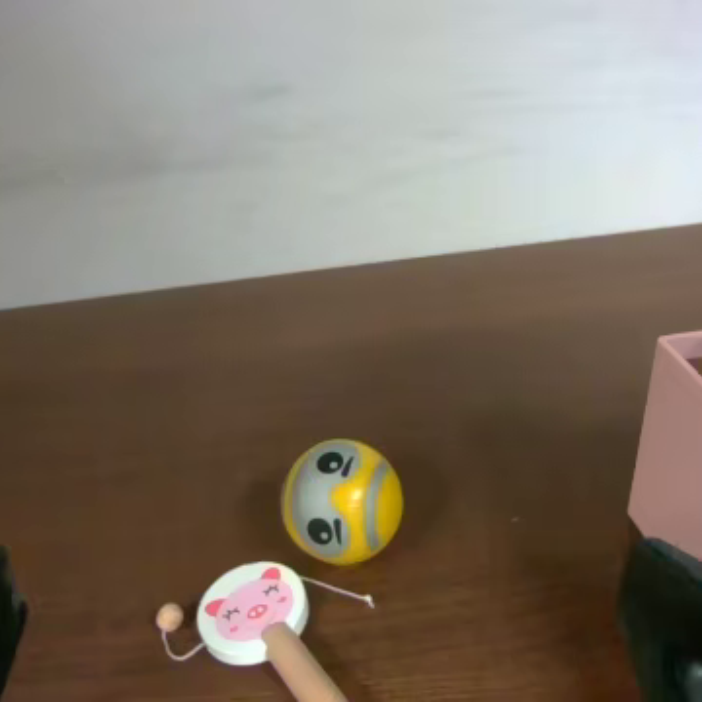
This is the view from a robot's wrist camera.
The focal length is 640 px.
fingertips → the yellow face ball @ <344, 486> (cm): 18.8
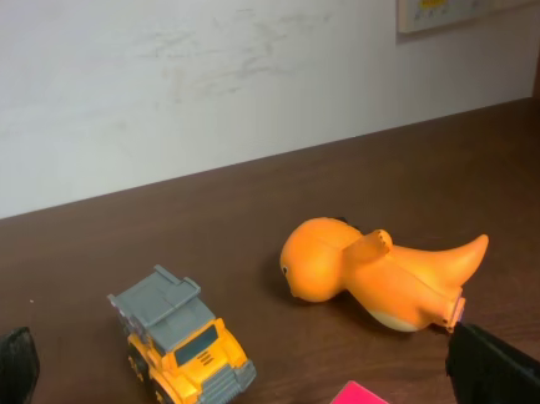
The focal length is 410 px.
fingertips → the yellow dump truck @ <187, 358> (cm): 17.6
